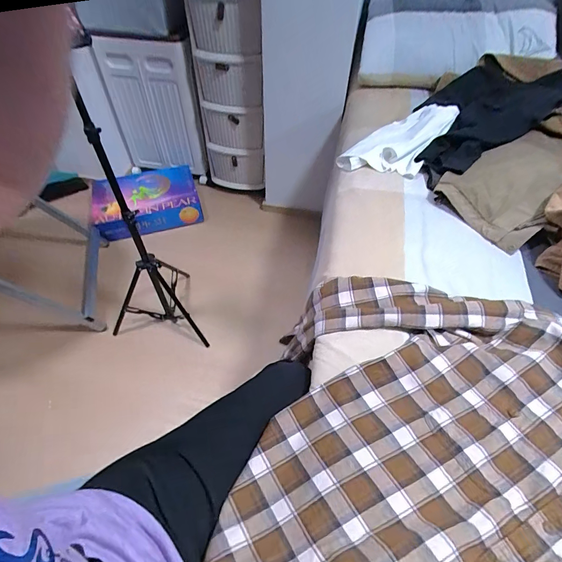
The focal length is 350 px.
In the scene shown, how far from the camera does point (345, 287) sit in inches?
25.80

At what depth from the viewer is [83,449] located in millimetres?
1082

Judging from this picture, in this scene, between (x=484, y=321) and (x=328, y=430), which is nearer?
(x=328, y=430)

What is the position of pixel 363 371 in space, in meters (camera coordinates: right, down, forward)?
(0.129, 0.142, 0.552)

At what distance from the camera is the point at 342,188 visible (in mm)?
906

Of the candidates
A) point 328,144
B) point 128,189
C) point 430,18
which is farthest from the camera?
point 128,189

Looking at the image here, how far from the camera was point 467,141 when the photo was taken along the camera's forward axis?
2.826 feet

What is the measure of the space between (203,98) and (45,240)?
3.480ft

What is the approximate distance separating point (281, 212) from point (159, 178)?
0.75m

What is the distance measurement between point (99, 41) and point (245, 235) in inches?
40.87

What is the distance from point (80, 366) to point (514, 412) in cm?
128.5

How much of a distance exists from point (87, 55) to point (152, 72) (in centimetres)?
29.0

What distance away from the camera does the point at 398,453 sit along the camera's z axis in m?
0.49

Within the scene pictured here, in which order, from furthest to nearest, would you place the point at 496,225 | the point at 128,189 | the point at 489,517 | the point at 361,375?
the point at 128,189 → the point at 496,225 → the point at 361,375 → the point at 489,517

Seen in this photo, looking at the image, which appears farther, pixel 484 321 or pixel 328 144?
pixel 328 144

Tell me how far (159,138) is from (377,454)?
2.18 metres

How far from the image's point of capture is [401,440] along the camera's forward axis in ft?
1.64

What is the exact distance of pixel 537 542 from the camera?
1.367ft

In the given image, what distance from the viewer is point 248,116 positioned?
4.769 feet

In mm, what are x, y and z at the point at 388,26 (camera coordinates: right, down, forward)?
(338, -800, 1105)

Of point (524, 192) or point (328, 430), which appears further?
point (524, 192)

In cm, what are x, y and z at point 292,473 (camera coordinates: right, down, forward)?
(1.6, 26.8, 49.2)

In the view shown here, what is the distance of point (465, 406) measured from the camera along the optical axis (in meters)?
0.52
